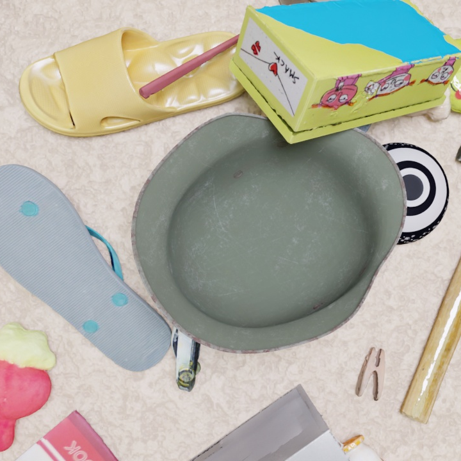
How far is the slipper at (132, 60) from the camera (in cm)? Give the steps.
Edge pixels: (25, 108), (233, 50)
Actual span parallel to the image plane ~ 23.8 cm
Apparent span = sqrt((233 - 25)**2 + (108 - 50)**2) = 216 px
Focal length ~ 590 px
Depth = focal length * actual span / apparent span = 590 * 23.8 / 216 = 65.0 cm
